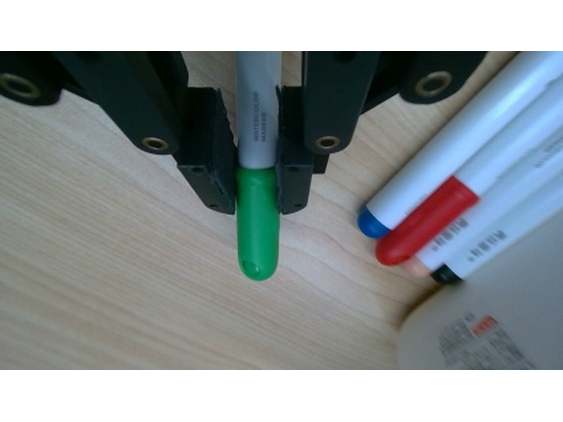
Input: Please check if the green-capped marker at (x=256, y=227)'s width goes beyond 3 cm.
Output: no
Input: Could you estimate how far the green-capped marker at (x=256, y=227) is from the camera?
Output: It's roughly 9.7 cm from the lens.
